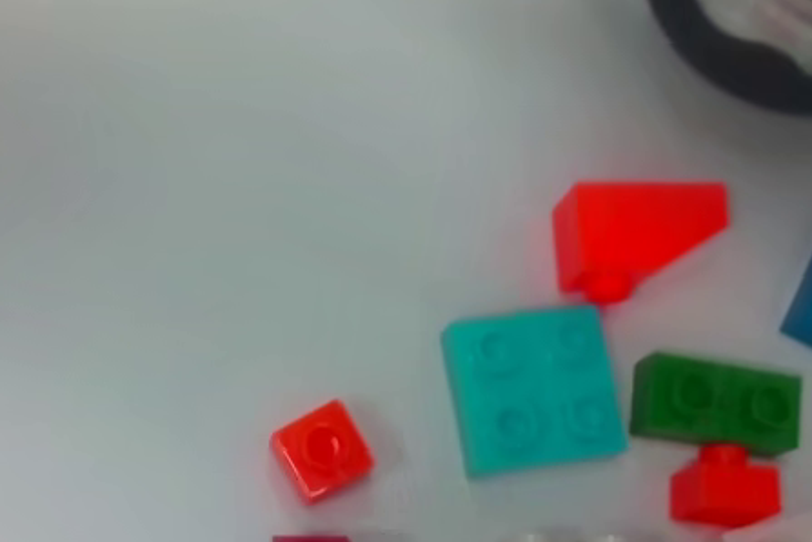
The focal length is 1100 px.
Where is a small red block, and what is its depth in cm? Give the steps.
Pixel: (322, 446)
Edges: (303, 416), (341, 487)
Size in pixels = √((341 - 303)² + (487 - 416)²) = 81 px
Physical size ≈ 1.5 cm
Depth = focal length × physical size / size in pixels = 1100 × 1.5 / 81 = 20.4 cm
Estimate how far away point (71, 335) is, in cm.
22.1
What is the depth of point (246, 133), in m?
0.236
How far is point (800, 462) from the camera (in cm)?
22.7
